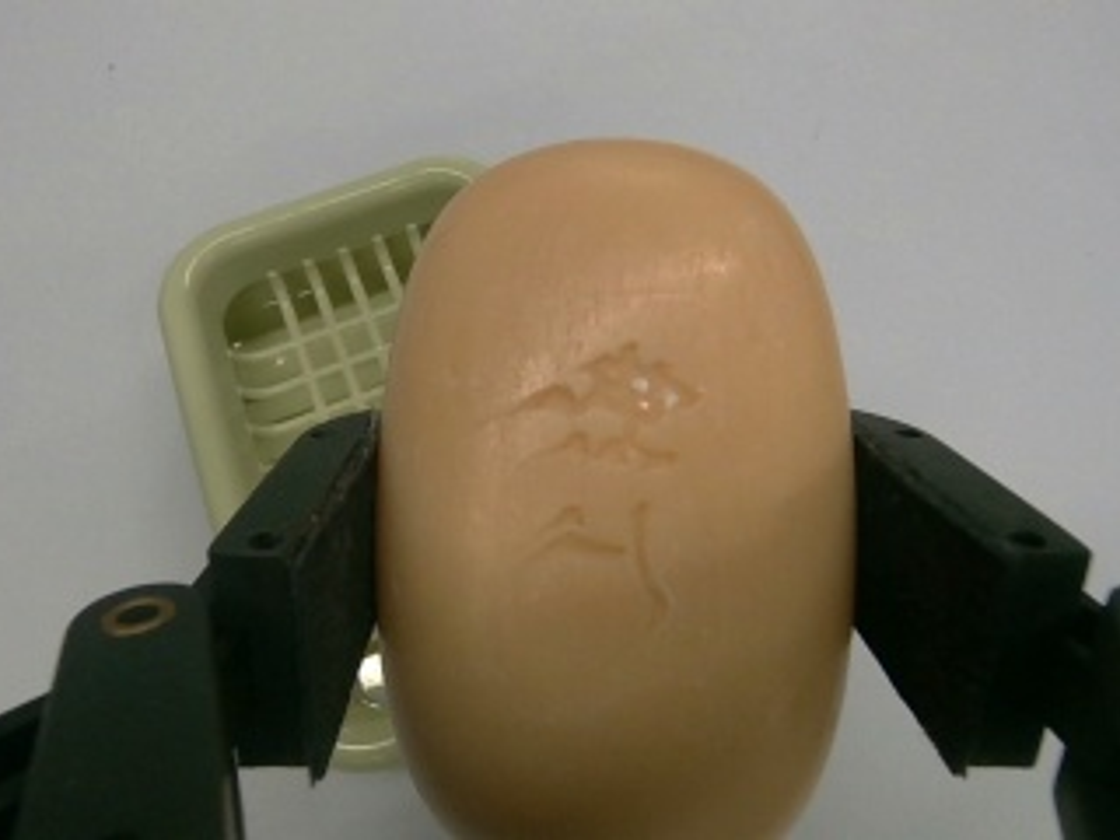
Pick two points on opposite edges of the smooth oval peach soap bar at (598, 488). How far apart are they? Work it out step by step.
True size ~ 5.2 cm
Opposite edges: (383, 488), (852, 488)
Size in pixels = 852 - 383 = 469 px
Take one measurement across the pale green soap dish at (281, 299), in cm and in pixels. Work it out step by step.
True size ~ 8.3 cm
Opposite edges: (181, 403), (477, 174)
Size in pixels = sqrt((477 - 181)**2 + (403 - 174)**2) = 374 px
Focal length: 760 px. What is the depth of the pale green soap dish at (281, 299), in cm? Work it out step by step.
Distance = focal length * true size / size in pixels = 760 * 8.3 / 374 = 16.9 cm
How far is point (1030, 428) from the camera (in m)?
0.188
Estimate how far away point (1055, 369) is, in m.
0.193
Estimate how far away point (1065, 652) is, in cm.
6.6
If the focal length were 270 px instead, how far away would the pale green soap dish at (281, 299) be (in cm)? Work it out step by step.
Distance = focal length * true size / size in pixels = 270 * 8.3 / 374 = 6.0 cm
